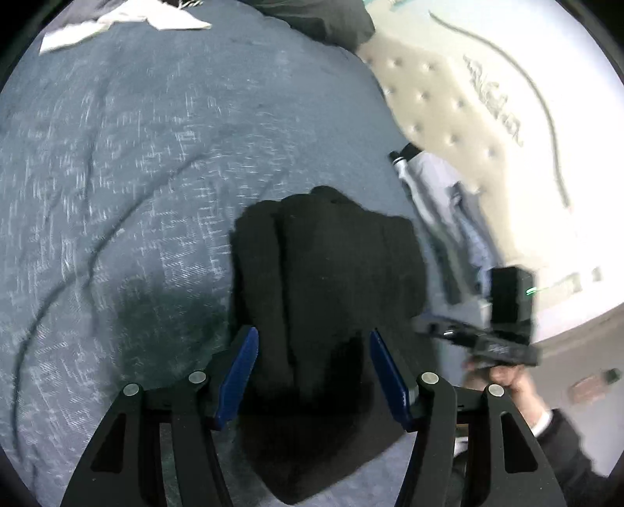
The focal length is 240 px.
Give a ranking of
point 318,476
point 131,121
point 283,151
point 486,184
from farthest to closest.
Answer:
point 486,184 → point 283,151 → point 131,121 → point 318,476

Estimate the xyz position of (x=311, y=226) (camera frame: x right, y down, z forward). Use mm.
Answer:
(-1, -28, 165)

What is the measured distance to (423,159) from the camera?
484mm

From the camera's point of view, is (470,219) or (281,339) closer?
(281,339)

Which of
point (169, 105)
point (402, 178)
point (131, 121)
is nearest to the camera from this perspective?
point (131, 121)

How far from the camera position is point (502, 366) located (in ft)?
0.66

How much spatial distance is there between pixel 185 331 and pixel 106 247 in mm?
78

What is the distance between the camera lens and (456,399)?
0.200 feet

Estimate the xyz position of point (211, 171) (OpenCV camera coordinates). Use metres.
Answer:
(-0.088, -0.084, 0.187)

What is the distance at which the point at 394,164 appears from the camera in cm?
52.8

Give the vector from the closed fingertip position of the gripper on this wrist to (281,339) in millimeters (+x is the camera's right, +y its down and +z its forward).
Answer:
(-18, 8, 10)

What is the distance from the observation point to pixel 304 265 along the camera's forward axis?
0.16 m

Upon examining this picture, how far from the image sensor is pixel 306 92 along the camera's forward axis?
36.9 centimetres

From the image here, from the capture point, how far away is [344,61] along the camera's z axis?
24.75 inches

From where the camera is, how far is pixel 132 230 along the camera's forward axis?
0.13 m

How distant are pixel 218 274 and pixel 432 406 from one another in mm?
158

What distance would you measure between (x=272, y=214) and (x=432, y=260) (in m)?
0.40

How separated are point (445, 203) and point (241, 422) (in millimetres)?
515

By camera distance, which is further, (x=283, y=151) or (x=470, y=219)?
(x=470, y=219)

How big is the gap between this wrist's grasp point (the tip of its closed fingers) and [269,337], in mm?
28

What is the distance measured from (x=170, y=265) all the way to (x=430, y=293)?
1.342 ft

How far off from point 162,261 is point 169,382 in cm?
7.9

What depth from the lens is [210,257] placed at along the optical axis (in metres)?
0.17

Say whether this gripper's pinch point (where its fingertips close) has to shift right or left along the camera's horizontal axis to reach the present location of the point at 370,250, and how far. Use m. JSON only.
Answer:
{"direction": "right", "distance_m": 0.046}

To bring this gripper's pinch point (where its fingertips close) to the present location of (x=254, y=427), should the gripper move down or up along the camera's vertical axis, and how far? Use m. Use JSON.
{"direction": "down", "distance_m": 0.068}

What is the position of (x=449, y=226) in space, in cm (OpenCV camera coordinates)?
(28.1, -8.3, 43.6)

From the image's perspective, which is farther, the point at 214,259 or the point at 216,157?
the point at 216,157
